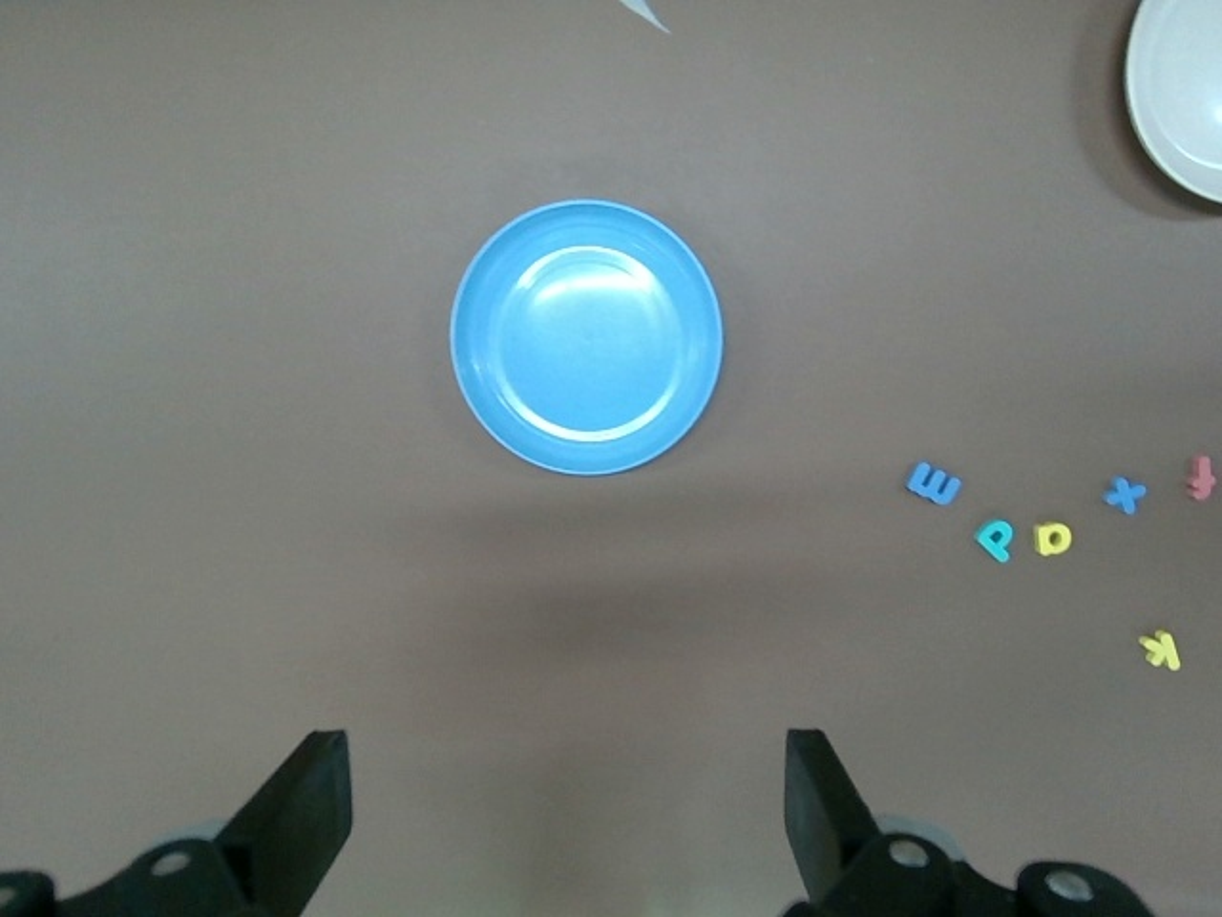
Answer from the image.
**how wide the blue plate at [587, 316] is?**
Around 19.6 cm, I'd say.

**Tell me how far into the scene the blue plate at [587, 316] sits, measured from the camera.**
The blue plate at [587, 316] sits about 54.8 cm away.

